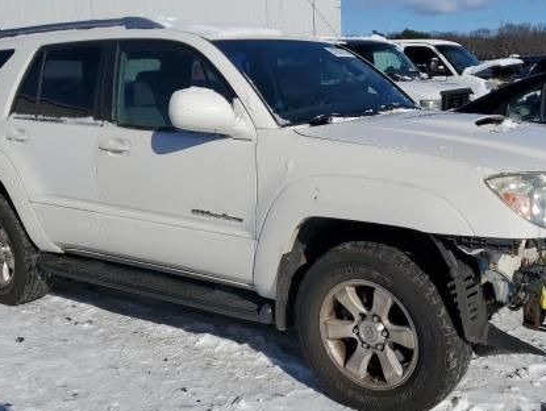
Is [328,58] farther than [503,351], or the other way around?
[328,58]

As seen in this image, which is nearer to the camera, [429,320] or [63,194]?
[429,320]

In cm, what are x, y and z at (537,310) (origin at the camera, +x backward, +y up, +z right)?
(-314, -48, 122)

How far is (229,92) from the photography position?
3696 mm

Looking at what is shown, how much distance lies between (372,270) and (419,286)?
0.22 m

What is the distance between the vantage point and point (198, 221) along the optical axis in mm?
3755

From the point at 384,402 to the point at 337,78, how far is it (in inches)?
79.2

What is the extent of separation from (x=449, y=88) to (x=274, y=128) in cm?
780

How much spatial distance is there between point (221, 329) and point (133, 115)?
1.50m

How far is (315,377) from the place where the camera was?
362cm

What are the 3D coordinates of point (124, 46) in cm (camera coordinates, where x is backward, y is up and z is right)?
(-421, 98, -92)

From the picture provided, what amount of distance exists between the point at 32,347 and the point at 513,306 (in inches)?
114

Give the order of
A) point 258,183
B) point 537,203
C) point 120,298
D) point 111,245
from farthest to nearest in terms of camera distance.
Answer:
point 120,298 → point 111,245 → point 258,183 → point 537,203

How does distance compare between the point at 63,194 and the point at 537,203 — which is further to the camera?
the point at 63,194

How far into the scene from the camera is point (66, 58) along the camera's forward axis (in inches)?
179

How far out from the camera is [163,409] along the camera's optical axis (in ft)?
11.4

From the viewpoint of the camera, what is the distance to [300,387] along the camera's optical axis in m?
3.66

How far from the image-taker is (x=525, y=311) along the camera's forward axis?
10.4ft

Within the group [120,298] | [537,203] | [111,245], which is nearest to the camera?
[537,203]

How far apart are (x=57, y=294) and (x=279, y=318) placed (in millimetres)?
2494

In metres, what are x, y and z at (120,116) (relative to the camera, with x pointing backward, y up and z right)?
(-4.12, 0.54, -0.92)

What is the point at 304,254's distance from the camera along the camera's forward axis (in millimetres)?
3507

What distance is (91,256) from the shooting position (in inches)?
178
